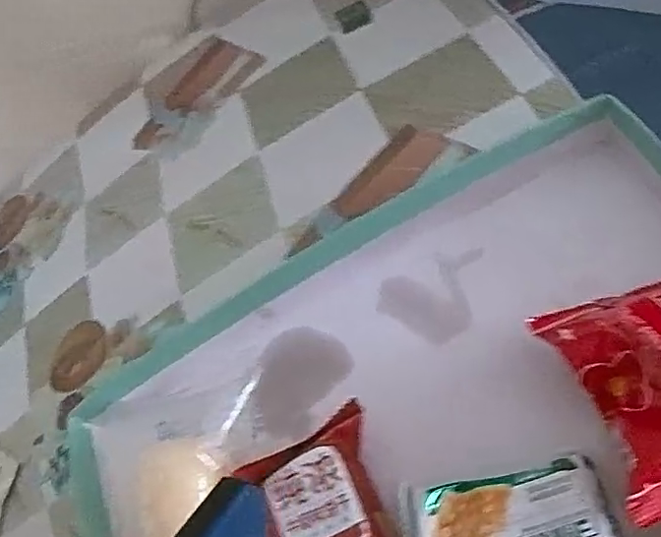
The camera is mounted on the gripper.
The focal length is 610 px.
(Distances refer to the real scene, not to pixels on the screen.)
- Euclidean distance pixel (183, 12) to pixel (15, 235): 205 millimetres
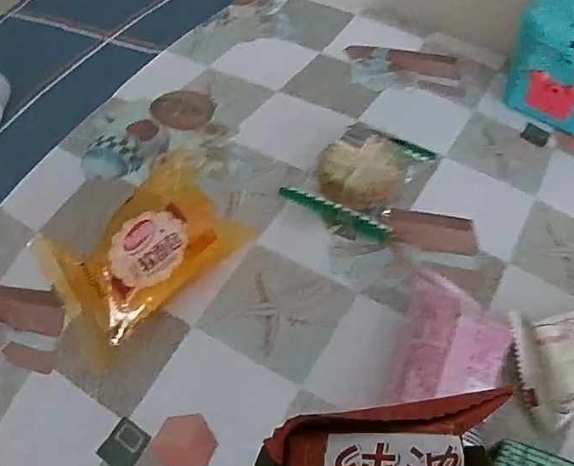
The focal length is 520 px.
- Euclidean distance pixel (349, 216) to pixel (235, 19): 253 millimetres
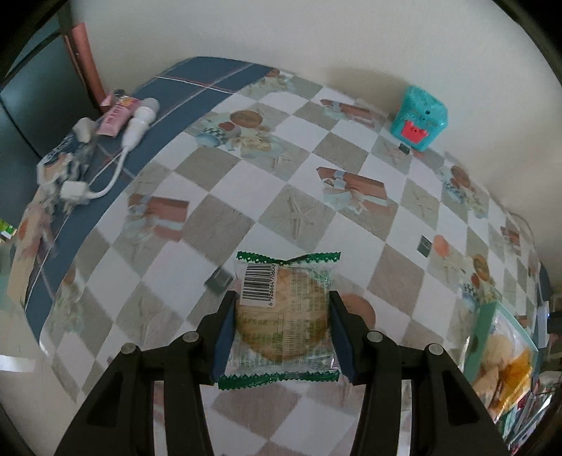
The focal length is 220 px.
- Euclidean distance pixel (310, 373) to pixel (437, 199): 303 millimetres
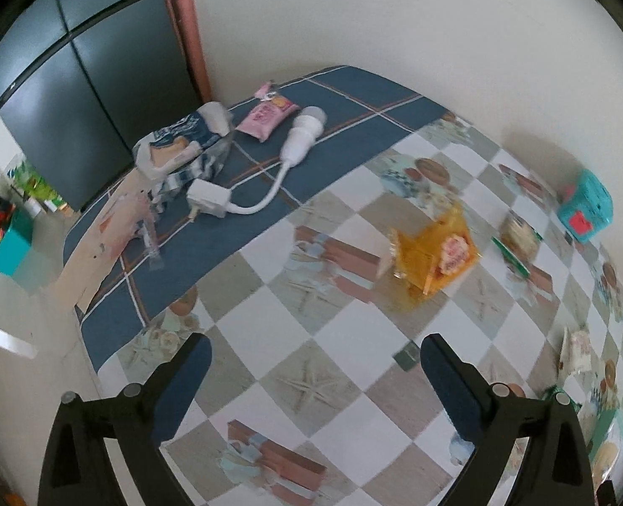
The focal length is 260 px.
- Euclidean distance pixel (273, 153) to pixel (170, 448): 365 millimetres
